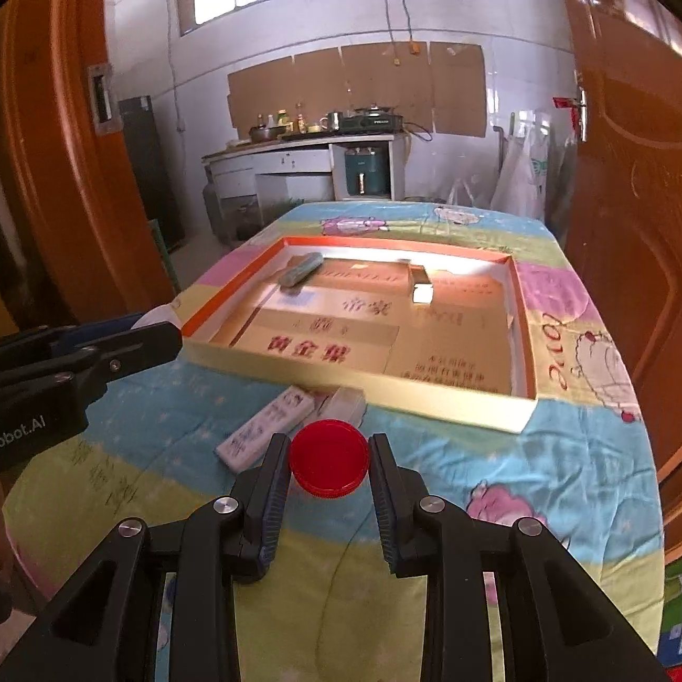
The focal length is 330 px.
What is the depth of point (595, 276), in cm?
64.9
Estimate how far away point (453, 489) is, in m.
0.174
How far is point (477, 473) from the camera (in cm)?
17.8
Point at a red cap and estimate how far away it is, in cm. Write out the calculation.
Position in the image: (330, 455)
Edges: (329, 419), (329, 498)
Size in the image = 498 - 419 = 79 px
Physical size ≈ 3.0 cm
Distance from the camera = focal length · physical size / size in the image = 330 · 3.0 / 79 = 12.5 cm
